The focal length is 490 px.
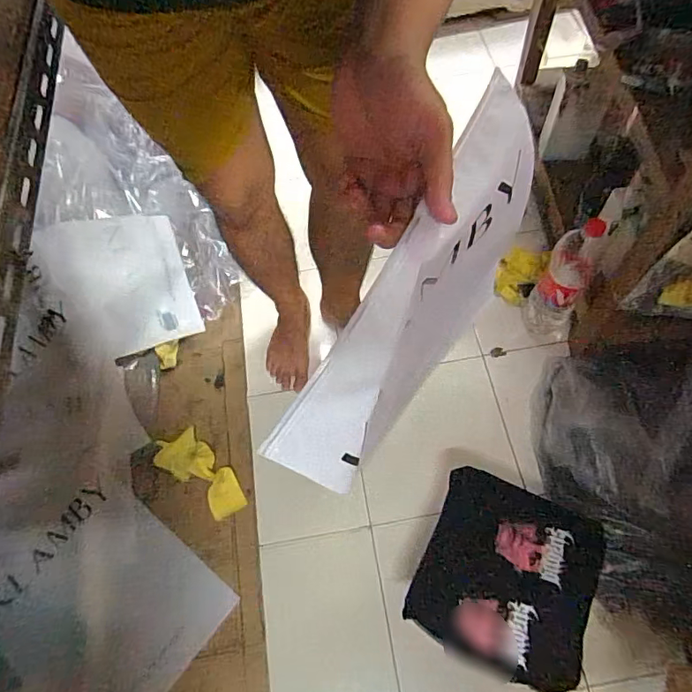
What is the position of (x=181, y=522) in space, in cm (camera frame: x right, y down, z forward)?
(-30.5, 32.8, 91.4)

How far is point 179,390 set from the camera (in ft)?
3.38

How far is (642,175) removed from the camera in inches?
31.03

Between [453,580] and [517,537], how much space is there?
0.11m

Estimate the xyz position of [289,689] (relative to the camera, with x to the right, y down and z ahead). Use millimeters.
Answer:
(-91, 559, 802)

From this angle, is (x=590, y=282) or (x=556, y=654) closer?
(x=556, y=654)

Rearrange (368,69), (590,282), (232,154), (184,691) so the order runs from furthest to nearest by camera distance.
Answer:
(590,282) > (184,691) > (232,154) > (368,69)

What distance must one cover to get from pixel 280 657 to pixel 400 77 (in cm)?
87.6

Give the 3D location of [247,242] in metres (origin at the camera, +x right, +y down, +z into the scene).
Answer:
(-0.165, -0.174, 0.826)

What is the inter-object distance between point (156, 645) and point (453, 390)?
27.81 inches

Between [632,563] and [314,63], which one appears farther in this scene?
[632,563]

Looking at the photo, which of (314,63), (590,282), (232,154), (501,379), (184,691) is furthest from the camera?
(501,379)

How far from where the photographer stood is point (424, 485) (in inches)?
37.54

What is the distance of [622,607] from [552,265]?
60.0cm

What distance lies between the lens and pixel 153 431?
0.98 metres

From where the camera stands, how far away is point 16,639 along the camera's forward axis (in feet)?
2.52

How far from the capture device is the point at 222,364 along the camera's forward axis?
1066 mm

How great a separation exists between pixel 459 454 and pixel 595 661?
0.39 m

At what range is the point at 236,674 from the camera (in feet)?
2.64

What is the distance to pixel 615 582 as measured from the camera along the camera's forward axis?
0.82 meters

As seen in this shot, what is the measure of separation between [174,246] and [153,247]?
0.05 meters

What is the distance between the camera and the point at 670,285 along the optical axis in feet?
2.36
